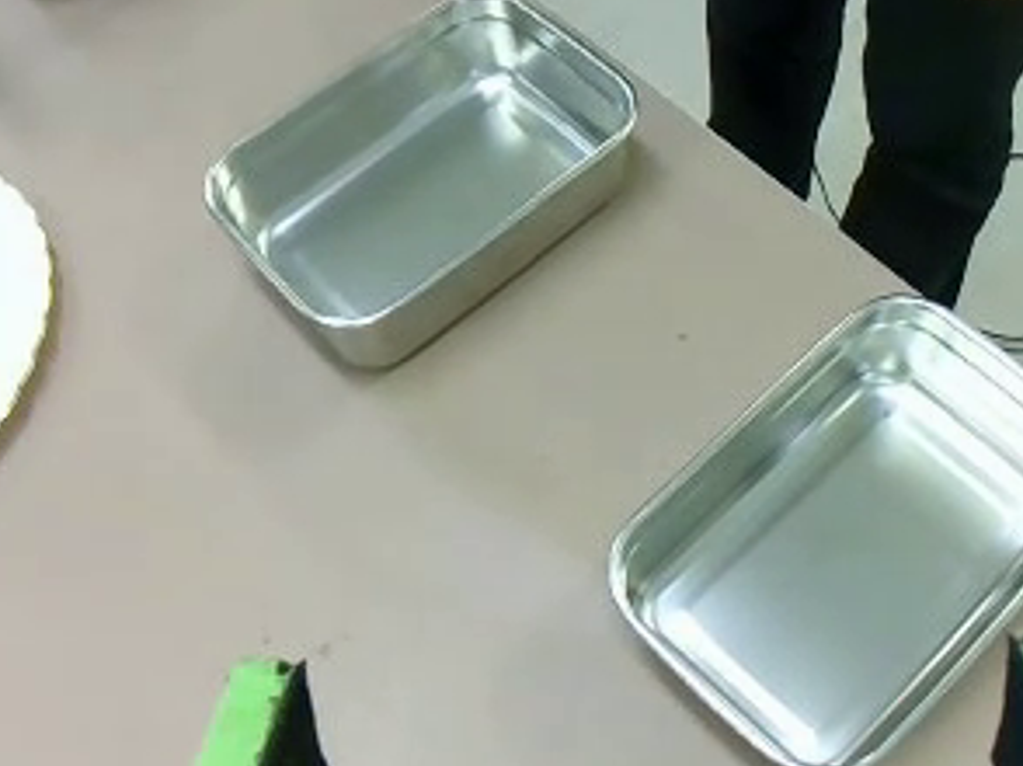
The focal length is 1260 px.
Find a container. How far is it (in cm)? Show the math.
Pixel: (426, 175)
Opposite edges: (276, 288), (582, 47)
Size in pixels = √((582 − 276)² + (288 − 47)²) = 390 px
True size ≈ 18.7 cm
Distance = focal length × true size ÷ size in pixels = 1260 × 18.7 ÷ 390 = 60.4 cm
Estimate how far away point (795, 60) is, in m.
1.32
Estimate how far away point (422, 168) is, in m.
0.62
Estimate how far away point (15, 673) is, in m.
0.50
